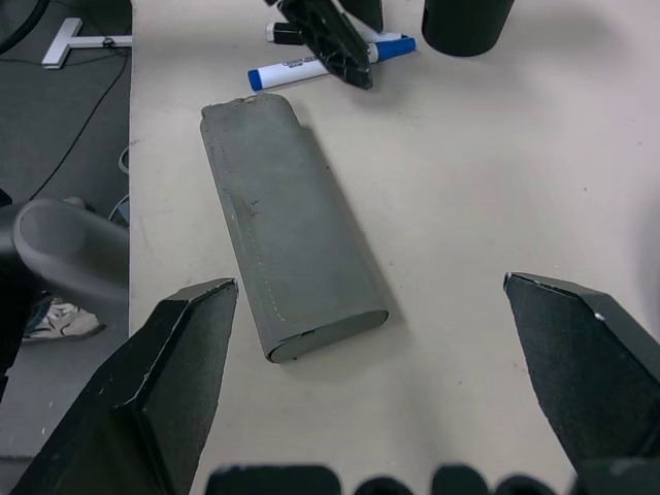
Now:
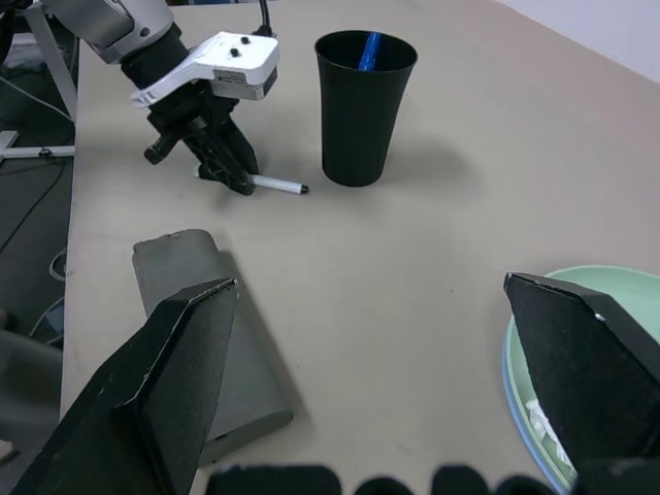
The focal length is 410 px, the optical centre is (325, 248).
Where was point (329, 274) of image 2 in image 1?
[431, 159]
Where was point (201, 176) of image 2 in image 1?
[276, 39]
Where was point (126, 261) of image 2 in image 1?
[193, 130]
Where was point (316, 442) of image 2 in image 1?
[412, 349]
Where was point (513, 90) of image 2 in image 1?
out of view
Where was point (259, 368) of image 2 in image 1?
[349, 259]
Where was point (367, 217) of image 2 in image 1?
[479, 93]
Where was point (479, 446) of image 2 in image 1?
hidden
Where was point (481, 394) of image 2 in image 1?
hidden
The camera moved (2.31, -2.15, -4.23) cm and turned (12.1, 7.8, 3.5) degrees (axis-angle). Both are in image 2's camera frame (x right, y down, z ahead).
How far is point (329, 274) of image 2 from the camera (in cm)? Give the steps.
Same point in image 1: (431, 159)
Lens distortion: small
Corrected for the turn = (431, 159) rotated by (-12.1, -7.8, -3.5) degrees = (368, 244)
Shift in x = 368 − 329 = 39 px
Pixels from centre = 368 − 325 = 43 px
Depth = (focal length × move right − pixels from centre × move ahead) ÷ shift = (410 × 2.31 − 43 × (-4.23)) ÷ 39 = (947.1 − (-181.89)) ÷ 39 = 1128.99 ÷ 39 = 28.9 cm
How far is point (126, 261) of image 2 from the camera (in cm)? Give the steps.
Same point in image 1: (193, 130)
Lens distortion: small
Corrected for the turn = (193, 130) rotated by (-12.1, -7.8, -3.5) degrees = (130, 226)
Shift in y = 226 − 261 = -35 px
Pixels from centre = 226 − 248 = -22 px
Depth = (focal length × move down − pixels from centre × move ahead) ÷ shift = (410 × (-2.15) − (-22) × (-4.23)) ÷ (-35) = (-881.5 − 93.06) ÷ (-35) = -974.56 ÷ (-35) = 27.8 cm
